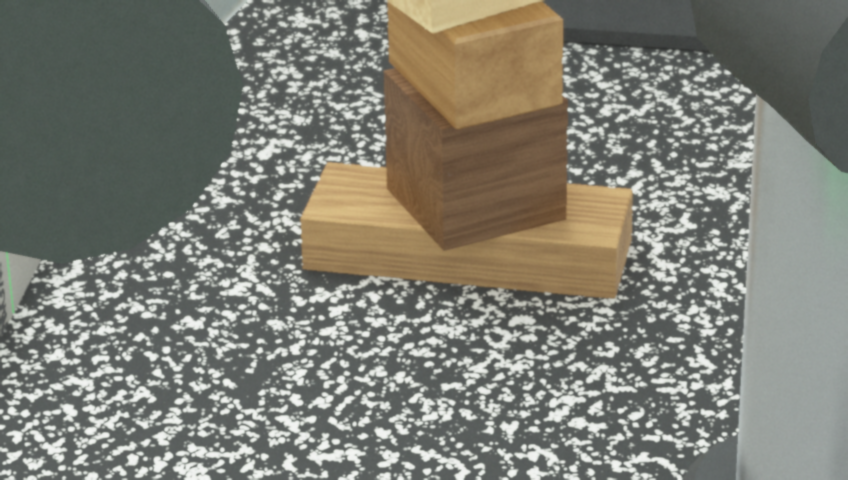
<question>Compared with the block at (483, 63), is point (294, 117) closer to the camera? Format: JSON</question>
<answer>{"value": false}</answer>
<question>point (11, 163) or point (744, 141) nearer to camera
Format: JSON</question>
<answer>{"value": "point (11, 163)"}</answer>
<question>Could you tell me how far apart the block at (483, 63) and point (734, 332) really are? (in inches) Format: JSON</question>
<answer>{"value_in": 5.1}</answer>
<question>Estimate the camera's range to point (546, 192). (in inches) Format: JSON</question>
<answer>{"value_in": 38.4}</answer>
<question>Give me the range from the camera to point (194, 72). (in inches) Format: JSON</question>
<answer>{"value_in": 20.0}</answer>
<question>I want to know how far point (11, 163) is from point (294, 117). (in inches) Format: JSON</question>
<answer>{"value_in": 23.6}</answer>
